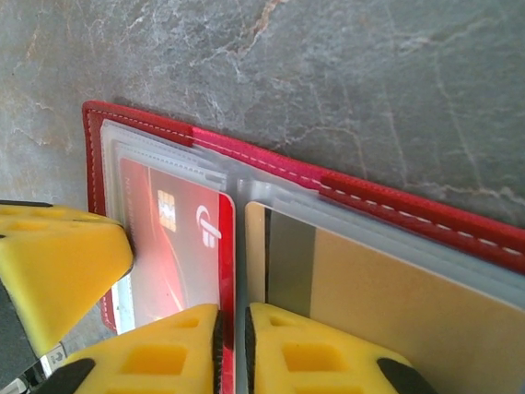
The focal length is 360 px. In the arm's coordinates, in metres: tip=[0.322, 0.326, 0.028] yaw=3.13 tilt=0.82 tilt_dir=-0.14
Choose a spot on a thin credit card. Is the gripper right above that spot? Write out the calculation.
Thin credit card: at (456, 331)
Going straight down, the gripper lands at: (235, 319)
Error right in the picture: about 0.046 m
Error up in the picture: about 0.023 m (measured parallel to the ground, though from here the point appears below the landing spot)
Picture right, in the arm's axes = (cos(yaw), sin(yaw)) = (cos(3.13), sin(3.13)) = (-1.000, 0.012)
Picture up, in the arm's axes = (-sin(yaw), cos(yaw)) = (-0.012, -1.000)
Move = error right * picture right + error up * picture up = 0.046 * (-1.000, 0.012) + 0.023 * (-0.012, -1.000) = (-0.046, -0.022) m
New position = tip + move = (0.322, 0.326) + (-0.046, -0.022) = (0.276, 0.304) m
Length of the move = sqrt((-0.046)^2 + (-0.022)^2) = 0.051 m
Lined up (within 0.02 m)? 0.051 >= 0.02, so no
